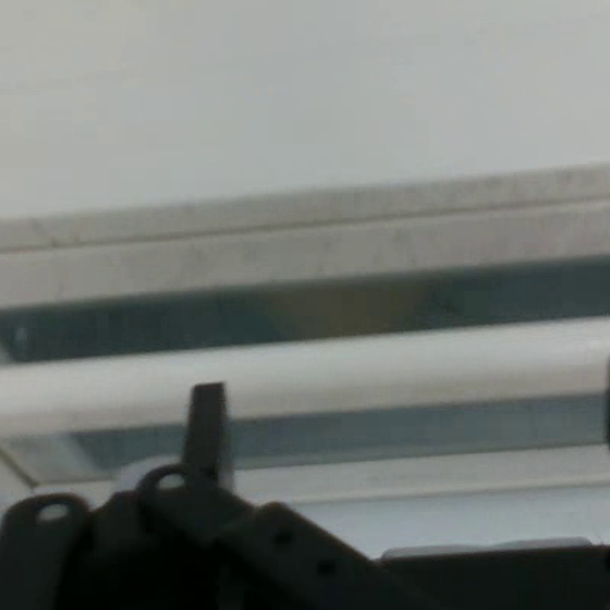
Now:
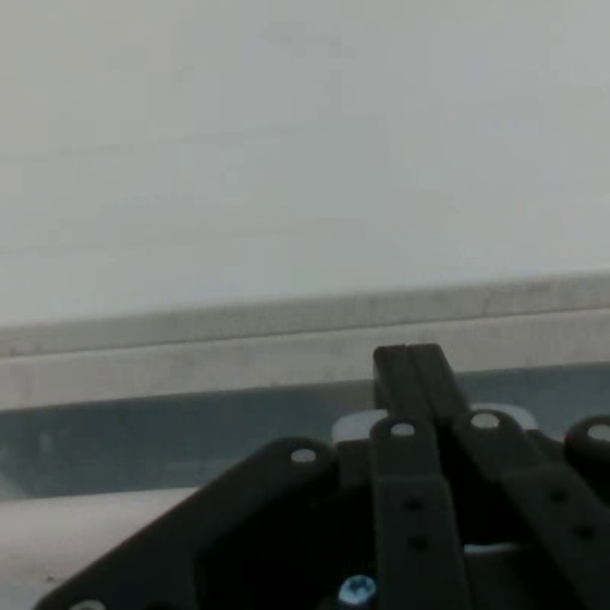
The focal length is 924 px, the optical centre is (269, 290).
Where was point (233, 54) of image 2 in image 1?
[238, 0]
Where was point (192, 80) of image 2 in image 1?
[203, 21]
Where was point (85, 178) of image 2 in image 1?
[113, 100]
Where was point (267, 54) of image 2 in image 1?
[267, 0]
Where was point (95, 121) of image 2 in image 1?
[121, 55]
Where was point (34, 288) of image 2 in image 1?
[73, 188]
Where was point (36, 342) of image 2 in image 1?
[74, 234]
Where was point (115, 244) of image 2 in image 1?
[141, 152]
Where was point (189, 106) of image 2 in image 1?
[201, 42]
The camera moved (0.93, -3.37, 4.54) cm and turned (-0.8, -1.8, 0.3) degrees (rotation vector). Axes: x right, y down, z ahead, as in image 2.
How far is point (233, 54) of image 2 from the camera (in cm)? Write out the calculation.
In image 1: (238, 0)
Lens distortion: small
Without the rotation = (238, 0) rotated by (0.8, 1.8, -0.3) degrees = (265, -14)
Parallax in y = -14 - 54 = -68 px
Pixels from centre = -14 - 290 = -304 px
Depth = (focal length × move down - pixels from centre × move ahead) / parallax = (924 × (-3.37) - (-304) × 4.54) / (-68) = (-3113.88 - (-1380.16)) / (-68) = -1733.72 / (-68) = 25.5 cm
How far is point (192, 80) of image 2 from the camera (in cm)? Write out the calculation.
In image 1: (203, 21)
Lens distortion: small
Without the rotation = (203, 21) rotated by (0.8, 1.8, -0.3) degrees = (230, 8)
Parallax in y = 8 - 80 = -72 px
Pixels from centre = 8 - 290 = -282 px
Depth = (focal length × move down - pixels from centre × move ahead) / parallax = (924 × (-3.37) - (-282) × 4.54) / (-72) = (-3113.88 - (-1280.28)) / (-72) = -1833.6 / (-72) = 25.5 cm
